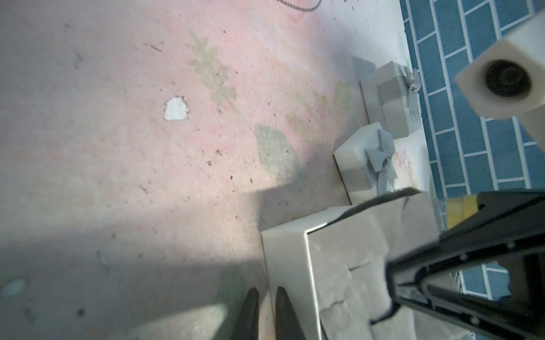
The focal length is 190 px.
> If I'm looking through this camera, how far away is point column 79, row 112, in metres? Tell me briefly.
Around 0.064 m.
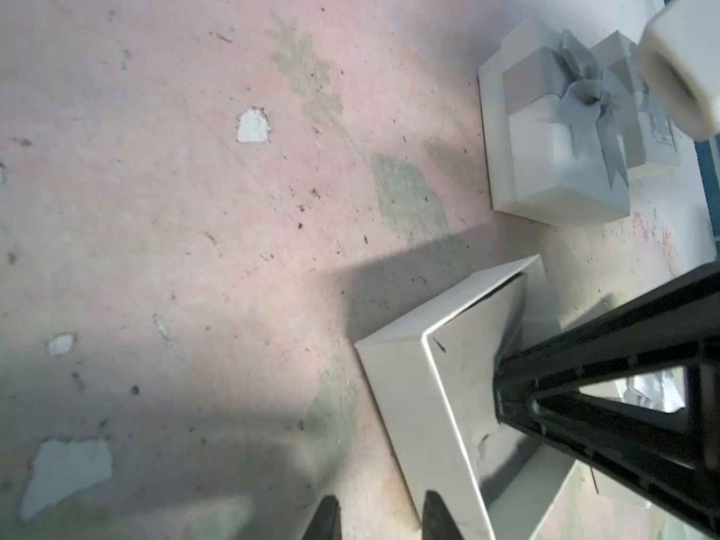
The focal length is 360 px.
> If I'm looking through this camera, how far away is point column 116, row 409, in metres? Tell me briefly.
Around 0.081 m.
